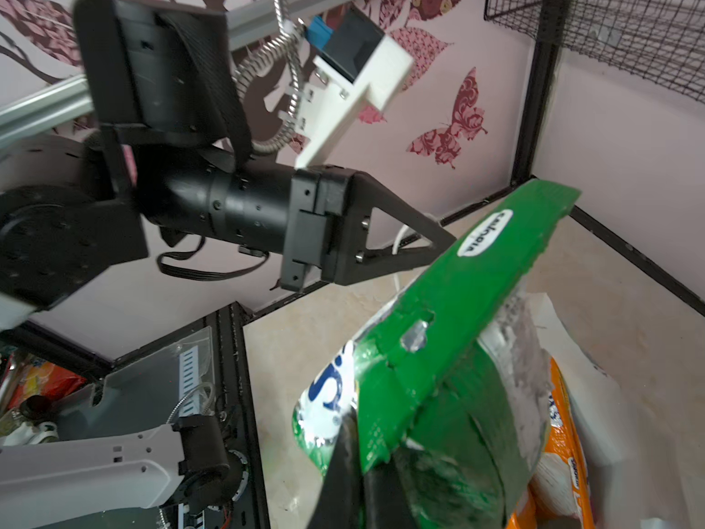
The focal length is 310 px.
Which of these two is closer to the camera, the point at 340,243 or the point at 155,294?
the point at 340,243

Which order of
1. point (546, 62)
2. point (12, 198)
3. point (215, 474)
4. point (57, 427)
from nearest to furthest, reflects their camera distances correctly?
1. point (12, 198)
2. point (215, 474)
3. point (546, 62)
4. point (57, 427)

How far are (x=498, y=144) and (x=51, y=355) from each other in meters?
0.965

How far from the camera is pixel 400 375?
0.251 ft

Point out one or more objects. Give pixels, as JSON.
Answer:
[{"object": "green snack packet", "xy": [456, 326]}]

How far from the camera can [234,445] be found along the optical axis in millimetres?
502

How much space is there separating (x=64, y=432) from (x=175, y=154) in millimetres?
688

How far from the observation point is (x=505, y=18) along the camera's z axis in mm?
467

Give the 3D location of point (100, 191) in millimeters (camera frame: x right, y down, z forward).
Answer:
(-141, -38, 175)

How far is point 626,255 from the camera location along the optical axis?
0.549 metres

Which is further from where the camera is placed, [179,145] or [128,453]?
[128,453]

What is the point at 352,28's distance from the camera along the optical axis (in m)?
0.162

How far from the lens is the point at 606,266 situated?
53.9cm

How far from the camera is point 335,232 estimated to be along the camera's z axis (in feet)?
0.622

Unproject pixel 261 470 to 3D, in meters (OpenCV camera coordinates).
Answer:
(-0.138, 0.293, 0.482)

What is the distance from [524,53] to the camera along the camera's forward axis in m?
0.547

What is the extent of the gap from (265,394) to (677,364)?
24.92 inches

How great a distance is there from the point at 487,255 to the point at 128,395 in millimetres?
742
